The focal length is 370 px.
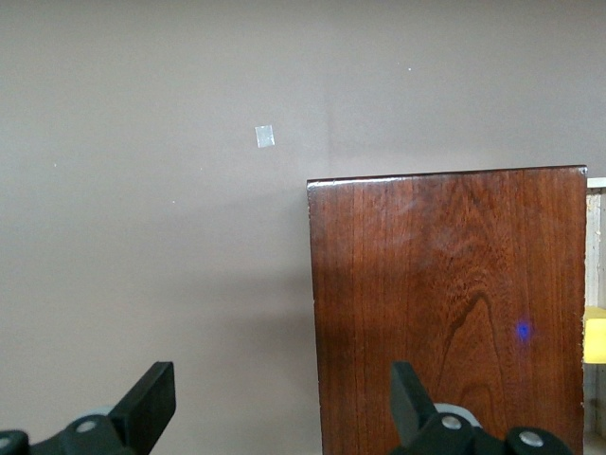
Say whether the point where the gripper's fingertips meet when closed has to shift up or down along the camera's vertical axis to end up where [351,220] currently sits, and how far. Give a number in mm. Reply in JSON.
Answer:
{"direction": "up", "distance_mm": 72}

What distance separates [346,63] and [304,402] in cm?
51.2

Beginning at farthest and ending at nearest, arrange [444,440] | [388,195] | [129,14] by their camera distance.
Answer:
1. [129,14]
2. [388,195]
3. [444,440]

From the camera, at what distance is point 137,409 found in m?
0.118

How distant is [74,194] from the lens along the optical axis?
0.540 m

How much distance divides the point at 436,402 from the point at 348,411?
0.280 ft

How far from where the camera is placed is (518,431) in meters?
0.099

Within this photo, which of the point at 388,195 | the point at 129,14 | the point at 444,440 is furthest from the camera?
the point at 129,14

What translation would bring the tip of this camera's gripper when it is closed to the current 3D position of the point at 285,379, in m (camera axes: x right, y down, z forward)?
(-0.021, 0.167, 0.402)

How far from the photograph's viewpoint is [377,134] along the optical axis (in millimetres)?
530

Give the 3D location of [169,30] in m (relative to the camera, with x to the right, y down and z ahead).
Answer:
(-0.194, -0.285, 0.517)

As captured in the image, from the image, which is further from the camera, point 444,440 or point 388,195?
point 388,195

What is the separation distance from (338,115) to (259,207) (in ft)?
0.573

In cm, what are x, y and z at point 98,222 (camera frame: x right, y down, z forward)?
(-31.0, -1.4, 54.4)

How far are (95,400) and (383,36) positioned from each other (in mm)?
701

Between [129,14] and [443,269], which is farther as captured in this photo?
[129,14]

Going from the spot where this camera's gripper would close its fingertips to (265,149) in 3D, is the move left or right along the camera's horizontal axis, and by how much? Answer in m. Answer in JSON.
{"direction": "left", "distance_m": 0.048}

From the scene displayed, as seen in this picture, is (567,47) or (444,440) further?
(567,47)

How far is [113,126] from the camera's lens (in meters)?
0.530

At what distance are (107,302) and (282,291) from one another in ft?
0.880

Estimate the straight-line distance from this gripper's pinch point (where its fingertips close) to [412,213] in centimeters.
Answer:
21.5

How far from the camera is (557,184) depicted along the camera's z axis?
1.086 feet

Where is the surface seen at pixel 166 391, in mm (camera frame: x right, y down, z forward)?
(-55, 63, 144)

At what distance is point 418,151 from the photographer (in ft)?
1.746

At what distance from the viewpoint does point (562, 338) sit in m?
0.345

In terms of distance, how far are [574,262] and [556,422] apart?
15.8cm

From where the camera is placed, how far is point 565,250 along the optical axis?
13.26 inches
